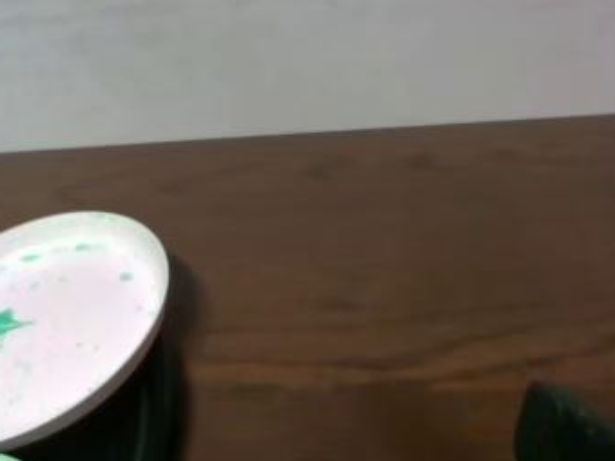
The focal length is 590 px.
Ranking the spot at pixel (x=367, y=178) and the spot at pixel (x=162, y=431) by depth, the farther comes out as the spot at pixel (x=367, y=178).
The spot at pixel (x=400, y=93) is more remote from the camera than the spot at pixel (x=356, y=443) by 30.1 cm.
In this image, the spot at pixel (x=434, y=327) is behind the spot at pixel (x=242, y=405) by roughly 4.9 cm.
